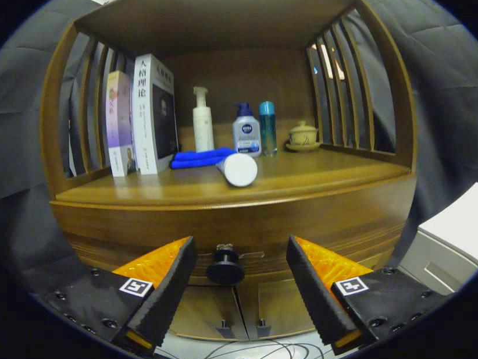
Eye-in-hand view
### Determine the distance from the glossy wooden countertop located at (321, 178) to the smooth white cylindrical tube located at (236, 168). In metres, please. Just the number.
0.106

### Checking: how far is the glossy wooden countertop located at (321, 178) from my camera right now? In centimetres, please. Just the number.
22.3

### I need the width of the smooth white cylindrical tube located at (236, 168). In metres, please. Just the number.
0.042

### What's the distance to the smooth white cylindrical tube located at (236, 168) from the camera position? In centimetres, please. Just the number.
21.3

